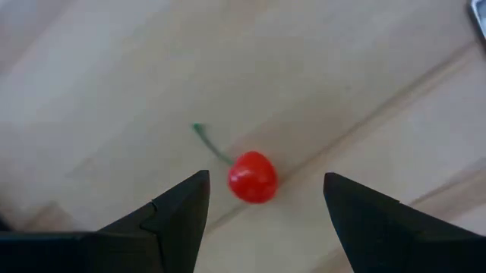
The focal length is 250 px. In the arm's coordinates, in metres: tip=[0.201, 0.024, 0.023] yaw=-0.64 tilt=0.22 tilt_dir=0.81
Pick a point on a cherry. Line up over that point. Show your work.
Cherry: pixel (253, 177)
Going straight down, the gripper lands at: (266, 178)
Offset right in the image ~ -0.006 m
Offset up in the image ~ 0.000 m
Image right, in the arm's axes = (cos(yaw), sin(yaw)) = (cos(-0.64), sin(-0.64)) = (0.802, -0.597)
Image up, in the arm's axes = (-sin(yaw), cos(yaw)) = (0.597, 0.802)
Move = offset right * image right + offset up * image up = -0.006 * (0.802, -0.597) + 0.000 * (0.597, 0.802) = (-0.005, 0.004) m
New position = tip + move = (0.201, 0.024) + (-0.005, 0.004) = (0.196, 0.028) m
Length of the move = sqrt((-0.005)**2 + 0.004**2) = 0.006 m
Lined up to begin with (within 0.02 m)? 0.006 < 0.02, so yes
